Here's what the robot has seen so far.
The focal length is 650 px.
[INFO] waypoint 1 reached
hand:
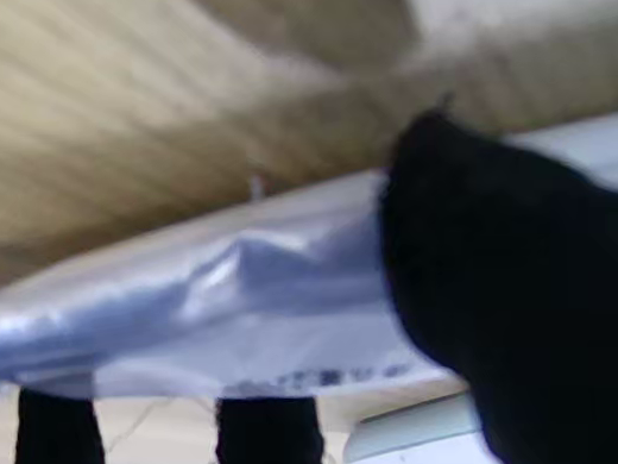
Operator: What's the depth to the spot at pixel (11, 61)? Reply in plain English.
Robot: Estimated at 5.9 cm.
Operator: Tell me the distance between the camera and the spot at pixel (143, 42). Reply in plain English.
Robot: 6.2 cm, roughly.
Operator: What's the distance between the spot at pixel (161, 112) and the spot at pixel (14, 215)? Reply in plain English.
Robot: Roughly 2.7 cm in a straight line.
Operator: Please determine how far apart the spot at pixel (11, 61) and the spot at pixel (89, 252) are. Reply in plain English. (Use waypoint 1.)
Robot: Around 4.3 cm, point to point.
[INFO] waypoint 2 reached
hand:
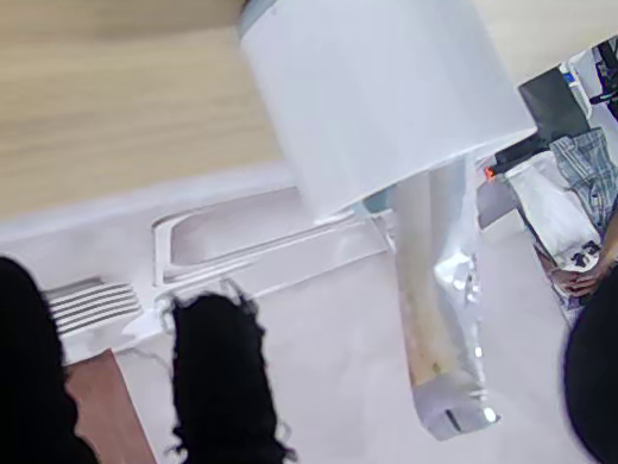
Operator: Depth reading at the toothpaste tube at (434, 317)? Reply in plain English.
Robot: Around 28.1 cm.
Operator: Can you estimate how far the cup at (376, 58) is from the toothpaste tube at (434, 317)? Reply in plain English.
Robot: Straight line: 10.9 cm.
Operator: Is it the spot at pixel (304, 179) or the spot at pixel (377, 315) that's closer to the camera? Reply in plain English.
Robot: The spot at pixel (304, 179) is closer.
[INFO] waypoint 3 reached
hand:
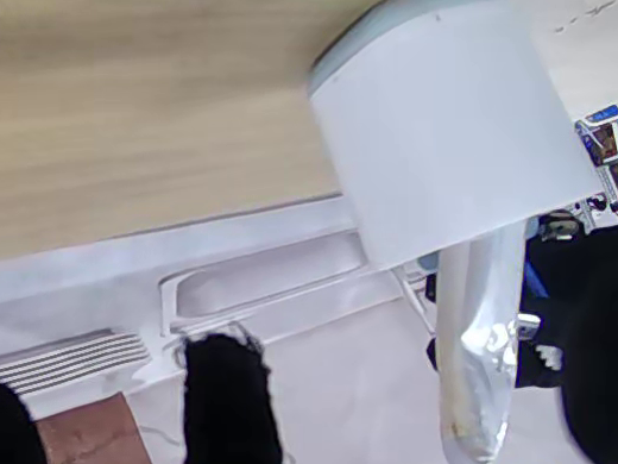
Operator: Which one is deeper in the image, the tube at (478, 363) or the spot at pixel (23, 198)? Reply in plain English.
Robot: It would be the spot at pixel (23, 198).
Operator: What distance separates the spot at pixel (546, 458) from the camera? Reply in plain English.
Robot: 100.4 cm from the camera.
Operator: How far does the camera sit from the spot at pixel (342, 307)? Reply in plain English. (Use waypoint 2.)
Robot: Roughly 86.3 cm.
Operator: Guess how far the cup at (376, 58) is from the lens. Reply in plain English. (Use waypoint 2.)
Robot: Roughly 29.8 cm.
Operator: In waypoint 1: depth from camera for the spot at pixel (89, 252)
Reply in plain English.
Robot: 9.7 cm.
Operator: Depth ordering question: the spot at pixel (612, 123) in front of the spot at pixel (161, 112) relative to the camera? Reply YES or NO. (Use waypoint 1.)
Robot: NO
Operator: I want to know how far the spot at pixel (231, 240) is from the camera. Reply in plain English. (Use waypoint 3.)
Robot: About 71.6 cm from the camera.
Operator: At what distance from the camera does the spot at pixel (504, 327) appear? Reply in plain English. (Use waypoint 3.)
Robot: 30.2 cm.
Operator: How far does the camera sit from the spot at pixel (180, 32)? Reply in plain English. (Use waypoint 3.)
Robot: It's 26.1 cm away.
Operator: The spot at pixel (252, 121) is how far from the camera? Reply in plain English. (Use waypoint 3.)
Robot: That's 42.1 cm.
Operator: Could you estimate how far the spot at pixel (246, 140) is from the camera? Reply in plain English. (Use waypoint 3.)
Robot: It's about 46.0 cm away.
